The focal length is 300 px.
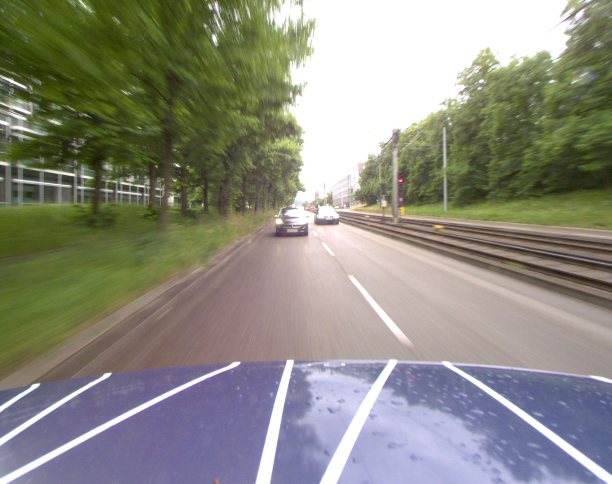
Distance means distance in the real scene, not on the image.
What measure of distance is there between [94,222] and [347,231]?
44.5ft

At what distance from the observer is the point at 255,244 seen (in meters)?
13.6

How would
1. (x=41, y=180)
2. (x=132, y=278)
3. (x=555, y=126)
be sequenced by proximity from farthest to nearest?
(x=41, y=180) > (x=555, y=126) > (x=132, y=278)

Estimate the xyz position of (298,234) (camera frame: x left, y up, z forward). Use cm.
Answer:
(48, 43, 1700)

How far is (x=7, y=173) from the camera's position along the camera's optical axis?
1039 inches

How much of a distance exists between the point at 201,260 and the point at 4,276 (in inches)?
160

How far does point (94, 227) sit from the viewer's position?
14.3 meters

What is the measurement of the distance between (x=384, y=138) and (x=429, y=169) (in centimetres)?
2588

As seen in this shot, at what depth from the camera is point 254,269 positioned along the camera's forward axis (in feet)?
27.2

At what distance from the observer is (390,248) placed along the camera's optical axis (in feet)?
37.7

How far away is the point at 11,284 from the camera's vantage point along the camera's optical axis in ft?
13.7

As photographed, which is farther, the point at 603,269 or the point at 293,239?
the point at 293,239

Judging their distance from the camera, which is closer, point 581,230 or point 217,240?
point 217,240

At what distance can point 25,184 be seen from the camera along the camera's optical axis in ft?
92.6

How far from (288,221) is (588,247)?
11.6 metres

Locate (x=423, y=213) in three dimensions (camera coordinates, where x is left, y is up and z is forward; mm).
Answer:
(-16217, 3985, 42966)

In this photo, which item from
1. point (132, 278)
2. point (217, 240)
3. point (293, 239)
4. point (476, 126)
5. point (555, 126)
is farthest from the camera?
point (476, 126)

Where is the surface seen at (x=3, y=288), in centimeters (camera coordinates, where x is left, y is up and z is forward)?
(420, -64, 411)

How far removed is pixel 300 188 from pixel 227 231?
4584 centimetres

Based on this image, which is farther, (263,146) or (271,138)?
(263,146)

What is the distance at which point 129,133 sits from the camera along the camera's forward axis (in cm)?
1296

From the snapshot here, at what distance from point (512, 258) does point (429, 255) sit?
2302mm

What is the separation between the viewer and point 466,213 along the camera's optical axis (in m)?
33.4
